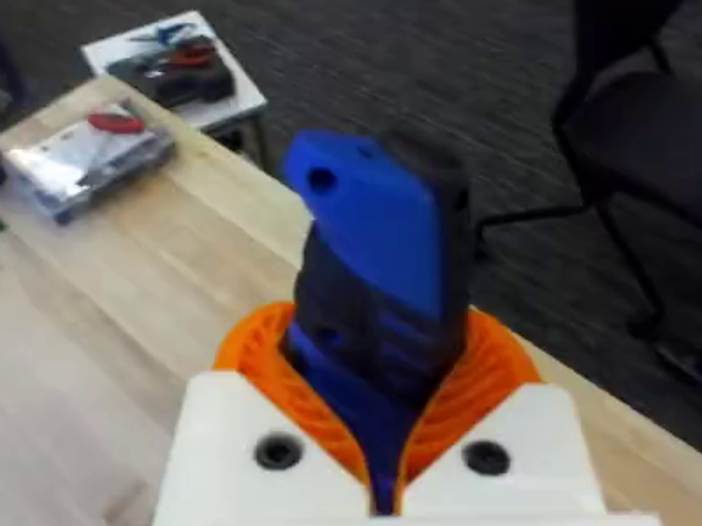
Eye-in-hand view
Please determine whether the spot at pixel (333, 44) is closer to the camera than the spot at pixel (548, 206). no
Where along the depth axis is the spot at pixel (558, 160), counting from the camera? Reply in plain English. Measured from the camera, the spot at pixel (558, 160) is 2.18 m away.
Give me the depth of the spot at pixel (495, 254). Reply in plain English. The distance from the camera to the spot at pixel (495, 254) is 1.96 m.
the spot at pixel (173, 141) vs the spot at pixel (204, 116), which is further away
Reply in plain English. Checking the spot at pixel (173, 141) against the spot at pixel (204, 116), the farther from the camera turns out to be the spot at pixel (204, 116).
Say how far the spot at pixel (204, 116) is from the spot at pixel (173, 141). Reply in plain English. Straight-line distance, the spot at pixel (204, 116) to the spot at pixel (173, 141): 0.50 m.
what depth is the spot at pixel (111, 278) at
Reply in plain English. The spot at pixel (111, 278) sits 0.76 m from the camera.
